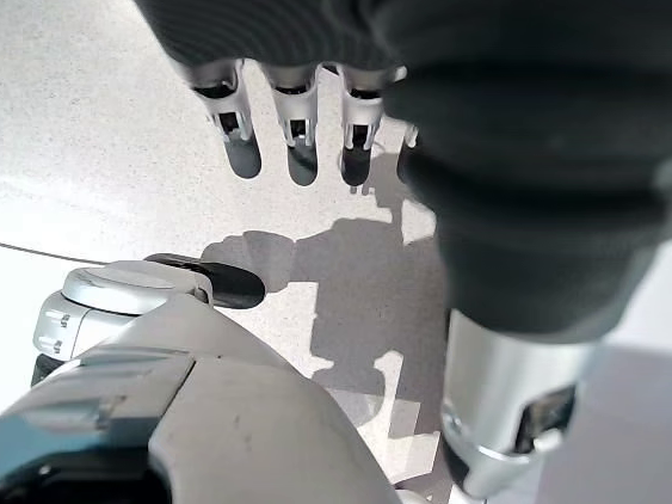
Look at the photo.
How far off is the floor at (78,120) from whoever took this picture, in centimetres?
56.3 cm.
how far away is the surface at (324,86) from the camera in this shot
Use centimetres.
71.4 cm.
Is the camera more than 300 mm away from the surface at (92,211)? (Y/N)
Y.
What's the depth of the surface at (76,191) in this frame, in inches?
22.0 in.
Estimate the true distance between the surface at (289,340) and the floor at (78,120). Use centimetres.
49.6 cm.
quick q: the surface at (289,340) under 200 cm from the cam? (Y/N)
Y.
